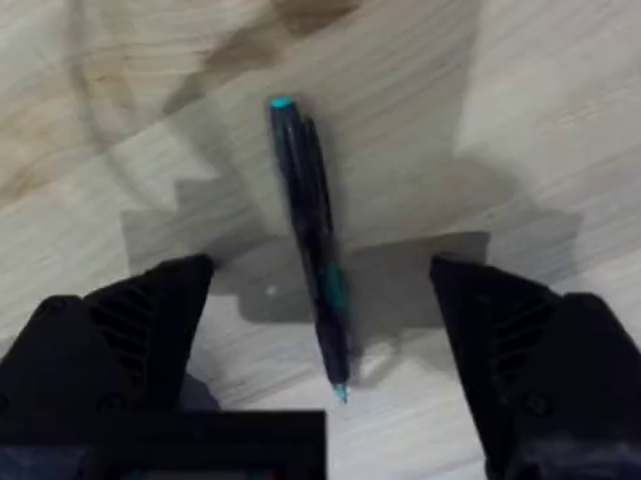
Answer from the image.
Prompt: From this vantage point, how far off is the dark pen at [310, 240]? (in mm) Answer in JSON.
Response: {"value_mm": 192}

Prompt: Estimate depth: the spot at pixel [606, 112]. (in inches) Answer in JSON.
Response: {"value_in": 6.9}

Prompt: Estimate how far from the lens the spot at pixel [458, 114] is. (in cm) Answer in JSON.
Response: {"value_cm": 17.6}

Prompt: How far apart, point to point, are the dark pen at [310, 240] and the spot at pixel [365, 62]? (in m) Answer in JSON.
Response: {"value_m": 0.069}

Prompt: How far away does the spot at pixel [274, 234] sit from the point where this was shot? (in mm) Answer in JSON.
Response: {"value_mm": 200}

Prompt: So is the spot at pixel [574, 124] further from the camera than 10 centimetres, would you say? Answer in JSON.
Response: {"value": true}

